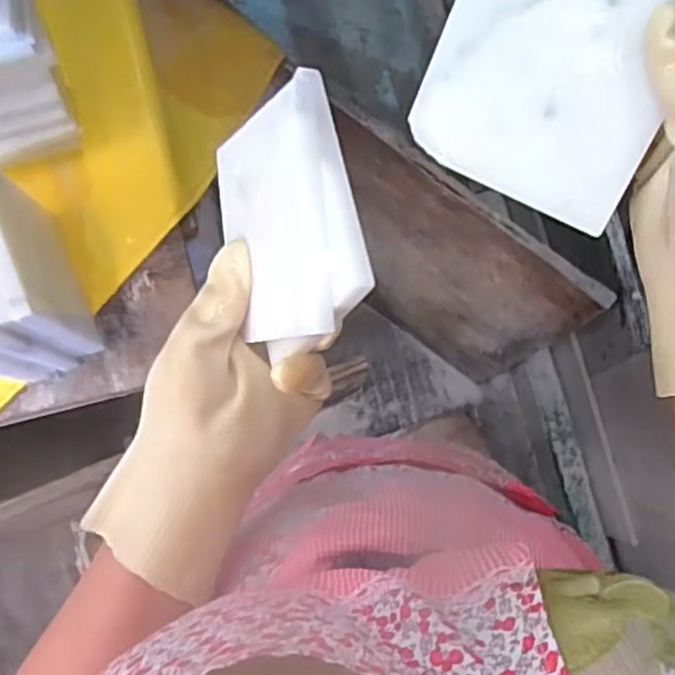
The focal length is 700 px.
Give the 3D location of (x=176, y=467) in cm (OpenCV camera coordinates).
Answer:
(-7.4, 6.2, 33.3)

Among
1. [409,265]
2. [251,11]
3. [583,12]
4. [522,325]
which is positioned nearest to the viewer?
[583,12]

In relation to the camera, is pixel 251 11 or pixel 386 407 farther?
pixel 251 11

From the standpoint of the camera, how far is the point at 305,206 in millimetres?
296

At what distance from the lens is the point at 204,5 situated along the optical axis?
71.1 cm

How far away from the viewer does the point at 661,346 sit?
11.56 inches

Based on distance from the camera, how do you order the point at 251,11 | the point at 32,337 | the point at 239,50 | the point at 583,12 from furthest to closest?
the point at 251,11 > the point at 239,50 > the point at 32,337 > the point at 583,12

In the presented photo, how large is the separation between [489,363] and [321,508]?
0.742m

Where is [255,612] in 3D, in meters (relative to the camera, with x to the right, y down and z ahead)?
(-0.026, 0.090, 0.225)

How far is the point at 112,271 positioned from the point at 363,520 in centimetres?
25.3

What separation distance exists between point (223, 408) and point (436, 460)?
20.0cm

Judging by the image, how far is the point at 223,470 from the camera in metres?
0.337

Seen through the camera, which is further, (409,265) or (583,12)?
(409,265)

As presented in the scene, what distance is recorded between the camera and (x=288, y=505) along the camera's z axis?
0.403 m

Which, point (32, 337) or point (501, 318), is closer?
point (32, 337)

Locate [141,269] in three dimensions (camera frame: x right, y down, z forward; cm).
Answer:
(-13.0, -4.4, 49.2)

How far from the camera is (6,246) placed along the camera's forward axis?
39.4 cm

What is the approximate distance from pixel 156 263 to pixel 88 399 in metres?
0.101

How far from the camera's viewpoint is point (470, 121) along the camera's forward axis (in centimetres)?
31.0

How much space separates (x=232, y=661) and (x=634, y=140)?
254 millimetres

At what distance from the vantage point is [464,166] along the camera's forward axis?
1.040 feet

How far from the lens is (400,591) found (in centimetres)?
24.0

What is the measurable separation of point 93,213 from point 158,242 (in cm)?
4.8
